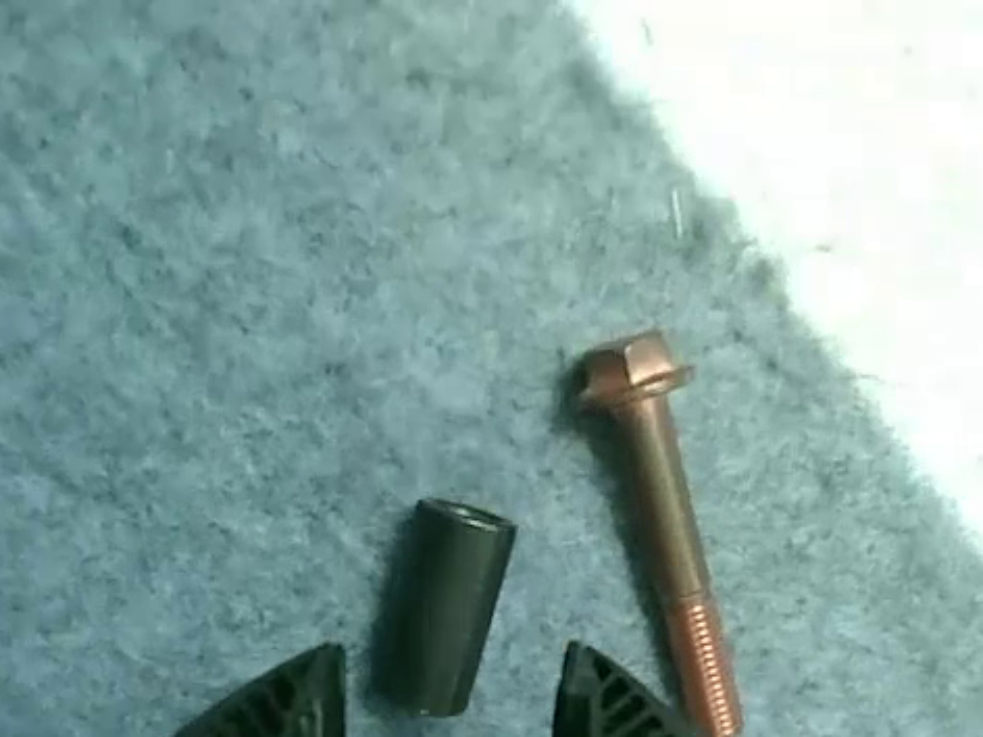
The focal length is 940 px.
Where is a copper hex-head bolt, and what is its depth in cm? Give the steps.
Location: (667, 542)
Edges: (619, 340), (733, 669)
Span in pixels = sqrt((733 - 619)^2 + (669 - 340)^2) = 348 px
Real span: about 6.4 cm
Distance = focal length * real span / span in pixels = 940 * 6.4 / 348 = 17.3 cm
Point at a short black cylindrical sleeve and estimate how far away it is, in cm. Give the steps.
Location: (448, 604)
Edges: (406, 710), (465, 504)
Span in pixels = sqrt((465 - 406)^2 + (710 - 504)^2) = 214 px
Real span: about 3.6 cm
Distance = focal length * real span / span in pixels = 940 * 3.6 / 214 = 15.8 cm
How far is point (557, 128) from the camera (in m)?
0.167
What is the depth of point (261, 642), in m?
0.172
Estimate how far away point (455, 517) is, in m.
0.156
